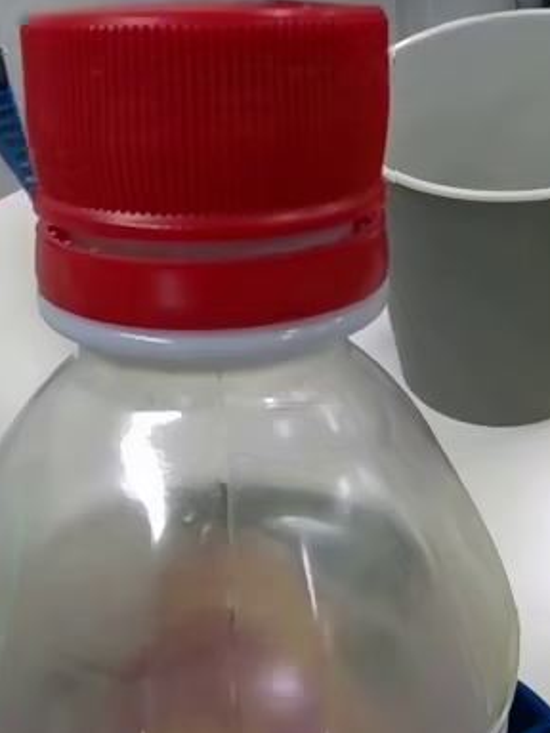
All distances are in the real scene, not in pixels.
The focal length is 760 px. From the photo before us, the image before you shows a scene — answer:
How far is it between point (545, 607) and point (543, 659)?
0.111ft

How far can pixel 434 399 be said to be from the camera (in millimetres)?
592

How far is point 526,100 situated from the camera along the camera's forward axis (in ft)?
1.847

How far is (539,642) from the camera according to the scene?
465 millimetres

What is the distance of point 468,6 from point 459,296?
6.778 feet

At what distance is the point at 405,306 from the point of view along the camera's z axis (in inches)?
20.90

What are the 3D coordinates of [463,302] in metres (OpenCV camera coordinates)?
(0.117, -0.040, 0.479)

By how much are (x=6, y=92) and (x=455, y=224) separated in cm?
28.8

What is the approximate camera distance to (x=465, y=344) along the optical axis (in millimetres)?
514

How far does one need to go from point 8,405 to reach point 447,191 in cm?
45.5

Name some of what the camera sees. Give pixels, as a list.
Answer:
- bottle [224,544]

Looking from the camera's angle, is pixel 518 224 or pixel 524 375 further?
pixel 524 375

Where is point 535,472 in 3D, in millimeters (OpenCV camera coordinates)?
(187, 77, 547)

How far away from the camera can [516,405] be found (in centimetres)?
55.5

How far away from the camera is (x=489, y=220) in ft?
1.361

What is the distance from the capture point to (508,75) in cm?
55.3
